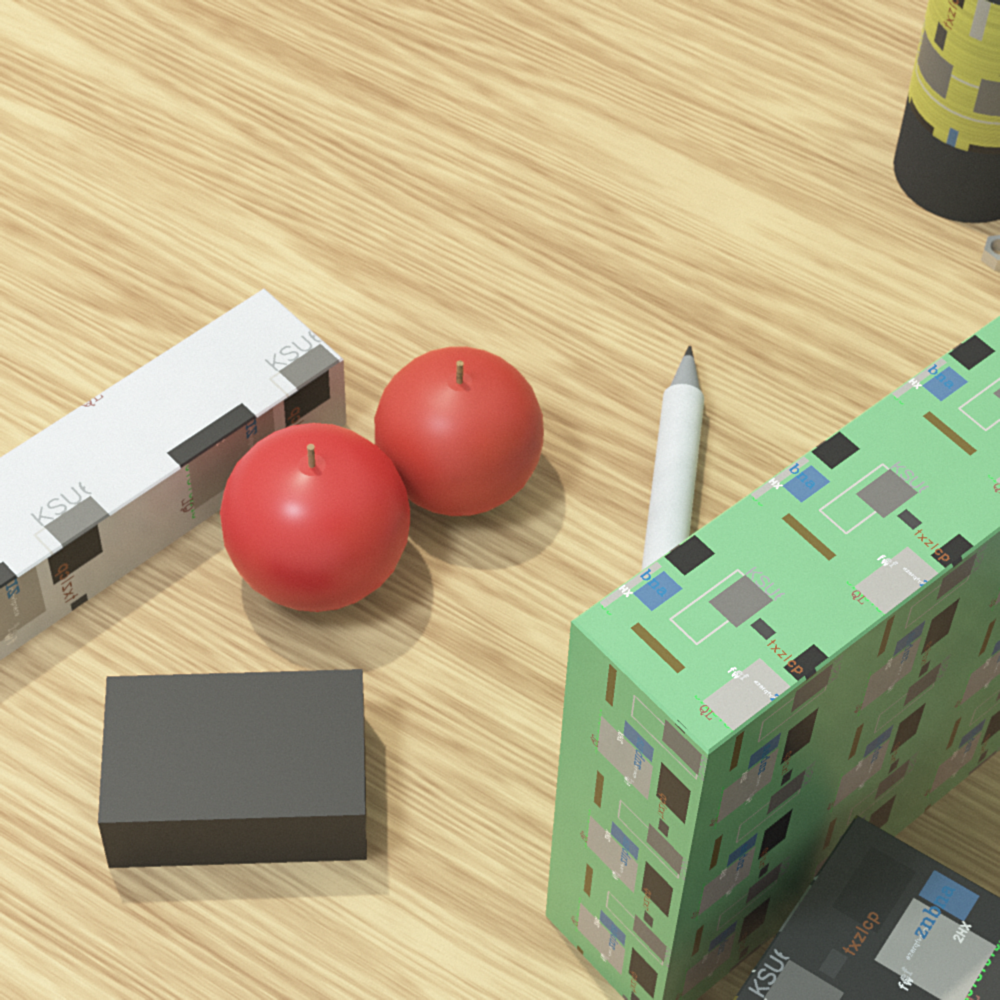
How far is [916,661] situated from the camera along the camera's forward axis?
0.683 metres

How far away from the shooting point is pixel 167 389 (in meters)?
0.854

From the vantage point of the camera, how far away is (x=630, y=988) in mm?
750

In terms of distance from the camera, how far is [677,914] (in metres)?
0.686

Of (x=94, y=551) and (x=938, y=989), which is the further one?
(x=94, y=551)

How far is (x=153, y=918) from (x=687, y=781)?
0.226 meters

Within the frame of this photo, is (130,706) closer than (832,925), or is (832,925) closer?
(832,925)

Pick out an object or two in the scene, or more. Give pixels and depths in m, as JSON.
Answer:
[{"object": "marker", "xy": [675, 462], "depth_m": 0.870}]

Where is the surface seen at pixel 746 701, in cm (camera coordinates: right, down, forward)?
(6.5, 5.3, 62.0)

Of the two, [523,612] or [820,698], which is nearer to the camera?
[820,698]

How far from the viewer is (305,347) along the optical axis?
2.845 ft

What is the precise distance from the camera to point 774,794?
673 millimetres

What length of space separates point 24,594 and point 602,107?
0.343 m

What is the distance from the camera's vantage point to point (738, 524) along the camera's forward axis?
654 millimetres

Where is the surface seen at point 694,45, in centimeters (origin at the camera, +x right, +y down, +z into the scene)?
(8.4, -19.7, 102.5)

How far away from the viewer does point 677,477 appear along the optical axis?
86.6 centimetres

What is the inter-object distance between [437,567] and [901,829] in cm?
19.1

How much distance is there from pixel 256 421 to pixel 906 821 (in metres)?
0.269
